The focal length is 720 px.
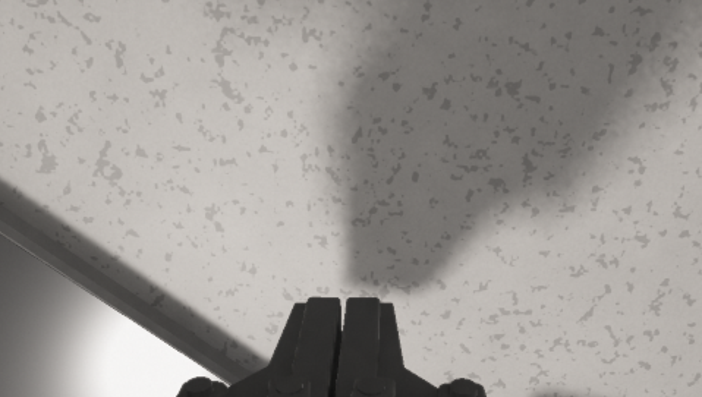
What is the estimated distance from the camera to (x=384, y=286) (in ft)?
0.567

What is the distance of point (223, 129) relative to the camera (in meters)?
0.161

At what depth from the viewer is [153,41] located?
6.10 inches

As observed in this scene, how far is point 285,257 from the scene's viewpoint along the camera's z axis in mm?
171

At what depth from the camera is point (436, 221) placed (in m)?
0.166

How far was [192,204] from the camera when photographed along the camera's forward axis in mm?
168

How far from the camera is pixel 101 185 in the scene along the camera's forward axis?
0.548 feet

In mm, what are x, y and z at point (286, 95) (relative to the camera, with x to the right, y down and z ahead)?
(-14, -22, 157)

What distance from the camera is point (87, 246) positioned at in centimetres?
17.3

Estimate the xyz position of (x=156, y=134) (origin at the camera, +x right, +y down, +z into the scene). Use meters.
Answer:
(-0.043, -0.014, 0.162)

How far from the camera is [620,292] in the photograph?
170 mm
